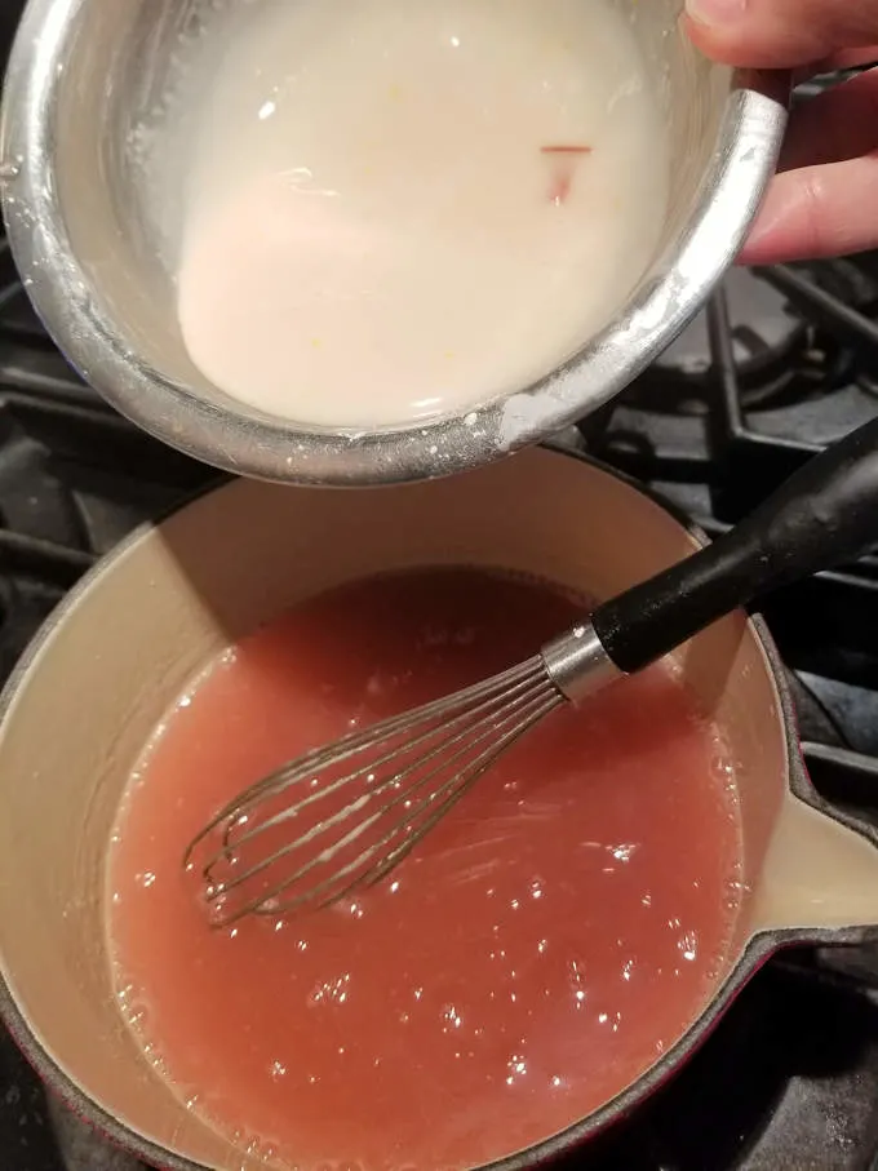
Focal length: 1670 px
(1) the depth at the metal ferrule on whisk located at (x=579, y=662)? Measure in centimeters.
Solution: 40.6 cm
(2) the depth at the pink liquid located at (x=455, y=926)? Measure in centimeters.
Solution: 44.4 cm
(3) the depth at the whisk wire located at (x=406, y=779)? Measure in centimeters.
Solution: 47.2 cm
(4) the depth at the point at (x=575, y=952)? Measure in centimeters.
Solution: 43.7 cm
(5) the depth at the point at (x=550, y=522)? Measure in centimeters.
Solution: 48.7 cm
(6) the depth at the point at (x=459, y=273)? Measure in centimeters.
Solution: 42.1 cm
